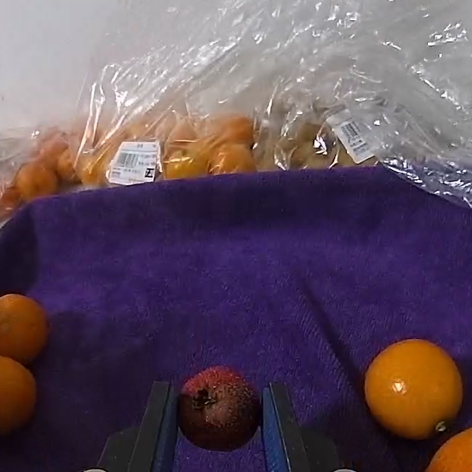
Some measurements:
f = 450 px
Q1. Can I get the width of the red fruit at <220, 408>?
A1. about 0.023 m

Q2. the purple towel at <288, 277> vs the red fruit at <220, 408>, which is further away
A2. the purple towel

